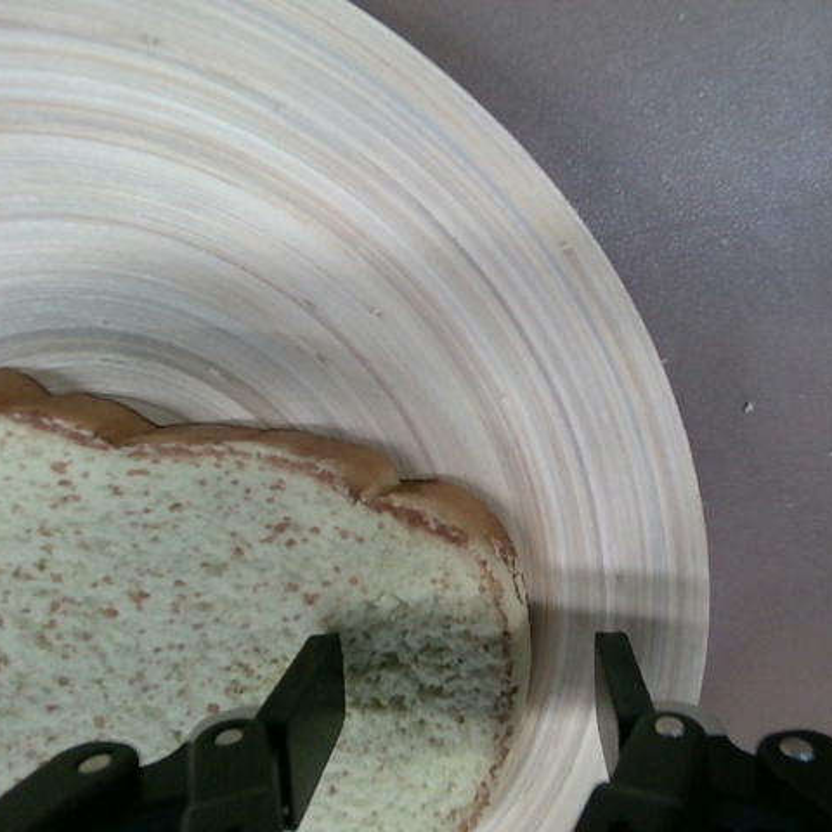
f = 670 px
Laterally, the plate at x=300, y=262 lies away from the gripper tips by 0.04 m left.
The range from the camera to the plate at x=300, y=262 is 0.15 m.
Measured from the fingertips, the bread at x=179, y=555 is 0.07 m away.
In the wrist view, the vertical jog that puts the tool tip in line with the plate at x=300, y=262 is 0.10 m up.
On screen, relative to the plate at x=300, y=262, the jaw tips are lower.
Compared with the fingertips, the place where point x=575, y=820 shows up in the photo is lower.
